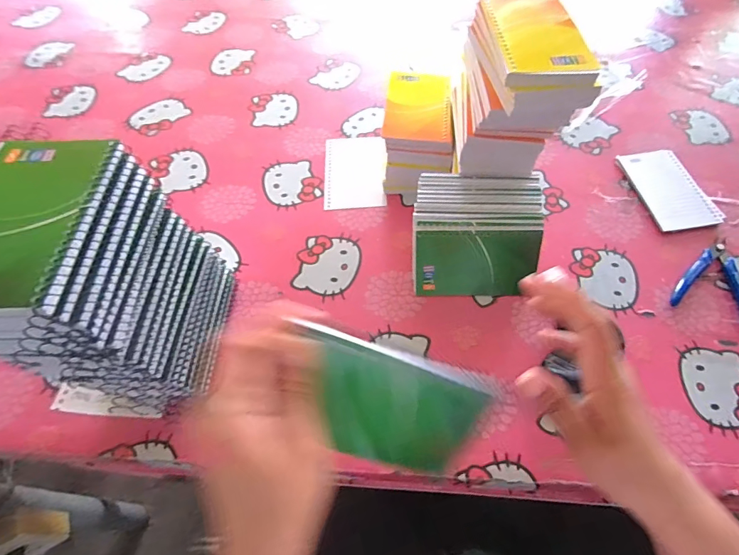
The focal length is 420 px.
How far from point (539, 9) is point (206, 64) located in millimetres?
568

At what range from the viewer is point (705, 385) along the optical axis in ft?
1.236

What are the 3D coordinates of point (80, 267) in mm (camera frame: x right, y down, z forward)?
(-172, -6, 273)

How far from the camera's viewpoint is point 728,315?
41.3 cm

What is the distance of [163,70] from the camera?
0.728 m

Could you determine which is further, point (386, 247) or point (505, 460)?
point (386, 247)

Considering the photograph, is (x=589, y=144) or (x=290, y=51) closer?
(x=589, y=144)

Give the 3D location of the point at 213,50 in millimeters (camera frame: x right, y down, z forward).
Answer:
(-262, -392, 749)

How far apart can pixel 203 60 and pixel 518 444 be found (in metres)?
0.752

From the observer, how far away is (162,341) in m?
0.351

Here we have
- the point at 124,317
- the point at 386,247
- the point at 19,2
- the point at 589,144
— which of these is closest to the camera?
the point at 124,317

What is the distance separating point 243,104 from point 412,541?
65.4cm

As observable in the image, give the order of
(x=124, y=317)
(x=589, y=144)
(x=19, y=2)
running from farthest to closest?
(x=19, y=2) > (x=589, y=144) > (x=124, y=317)

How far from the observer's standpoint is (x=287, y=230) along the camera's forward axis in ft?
1.731

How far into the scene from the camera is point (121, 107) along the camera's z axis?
682 mm

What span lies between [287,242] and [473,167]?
23.6 cm

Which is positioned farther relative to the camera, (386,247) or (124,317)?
(386,247)

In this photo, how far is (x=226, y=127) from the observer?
63.4 cm

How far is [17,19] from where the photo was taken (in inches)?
32.91

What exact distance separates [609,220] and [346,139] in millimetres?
373

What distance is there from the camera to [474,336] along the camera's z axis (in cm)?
43.2

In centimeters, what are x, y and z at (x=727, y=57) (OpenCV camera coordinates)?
(60.7, -37.3, 63.5)

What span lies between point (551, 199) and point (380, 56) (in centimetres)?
39.5
